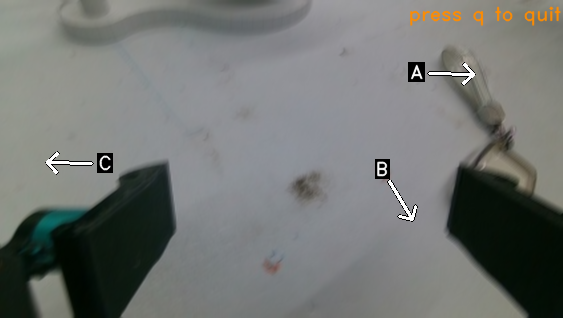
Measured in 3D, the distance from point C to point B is 8.8 in.
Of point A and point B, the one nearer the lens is point B.
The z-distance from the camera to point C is 6.8 in.
